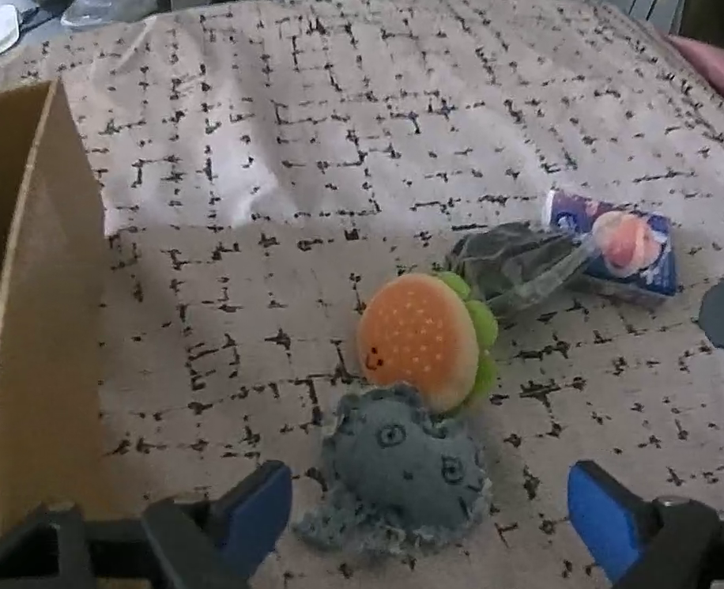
**Question:** In this picture, how far from the camera is the tissue pack at pixel <622, 247>?
[A] 5.4 inches
[B] 10.9 inches
**Answer:** [B] 10.9 inches

**Question:** In this picture, how far from the camera is the burger plush at pixel <420, 342>?
[A] 8.7 inches
[B] 4.3 inches
**Answer:** [A] 8.7 inches

**Question:** In this picture, how far from the camera is the crumpled dark bag at pixel <511, 271>?
[A] 4.7 inches
[B] 9.2 inches
**Answer:** [B] 9.2 inches

**Question:** In this picture, how far from the camera is the bed at pixel <361, 121>?
[A] 8.4 inches
[B] 3.0 inches
[C] 5.0 inches
[D] 13.9 inches
**Answer:** [D] 13.9 inches

**Question:** In this picture, how far from the camera is the denim toy at pixel <401, 461>?
[A] 7.8 inches
[B] 5.0 inches
**Answer:** [A] 7.8 inches

**Question:** In this picture, how far from the camera is the cardboard box at pixel <37, 295>?
[A] 6.1 inches
[B] 1.4 inches
[C] 13.0 inches
[D] 2.9 inches
**Answer:** [A] 6.1 inches

